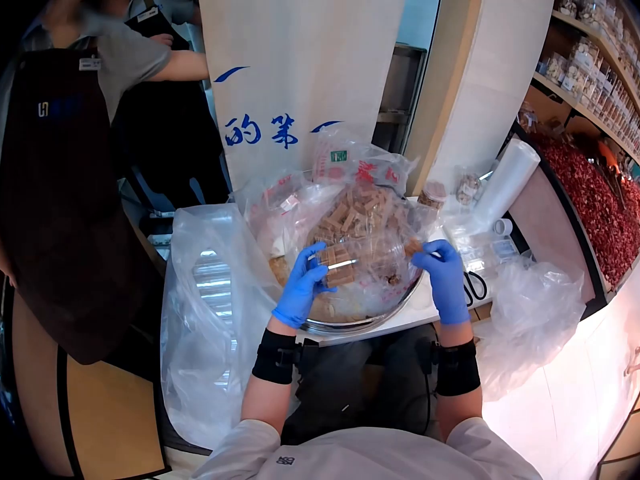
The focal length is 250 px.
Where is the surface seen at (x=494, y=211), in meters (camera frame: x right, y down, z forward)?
(0.573, -0.095, 0.660)

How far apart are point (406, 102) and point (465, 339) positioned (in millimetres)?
731

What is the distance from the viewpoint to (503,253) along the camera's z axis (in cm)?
61.6

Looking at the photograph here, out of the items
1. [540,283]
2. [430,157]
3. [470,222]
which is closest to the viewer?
[540,283]

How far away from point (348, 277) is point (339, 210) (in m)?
0.207

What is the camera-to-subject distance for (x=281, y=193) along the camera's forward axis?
26.57 inches

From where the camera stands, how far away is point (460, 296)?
339 mm

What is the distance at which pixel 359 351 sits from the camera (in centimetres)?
56.2

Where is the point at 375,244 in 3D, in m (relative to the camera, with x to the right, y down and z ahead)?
(0.124, 0.010, 0.547)

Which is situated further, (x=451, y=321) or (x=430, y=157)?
(x=430, y=157)

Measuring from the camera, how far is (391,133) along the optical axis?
2.645ft

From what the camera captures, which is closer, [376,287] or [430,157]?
[376,287]

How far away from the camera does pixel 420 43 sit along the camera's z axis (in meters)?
0.525

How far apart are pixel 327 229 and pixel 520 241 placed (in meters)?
0.633

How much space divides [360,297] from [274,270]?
225 millimetres

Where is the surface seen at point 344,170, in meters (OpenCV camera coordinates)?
(0.069, -0.198, 0.681)

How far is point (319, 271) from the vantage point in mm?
404

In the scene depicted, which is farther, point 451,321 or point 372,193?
point 372,193

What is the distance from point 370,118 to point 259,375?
74.0 centimetres

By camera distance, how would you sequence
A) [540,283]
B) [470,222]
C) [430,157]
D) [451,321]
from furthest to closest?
[470,222] → [430,157] → [540,283] → [451,321]

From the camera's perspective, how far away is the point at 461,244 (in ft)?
2.135

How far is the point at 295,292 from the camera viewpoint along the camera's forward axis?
0.419m

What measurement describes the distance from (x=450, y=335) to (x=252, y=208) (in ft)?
1.708
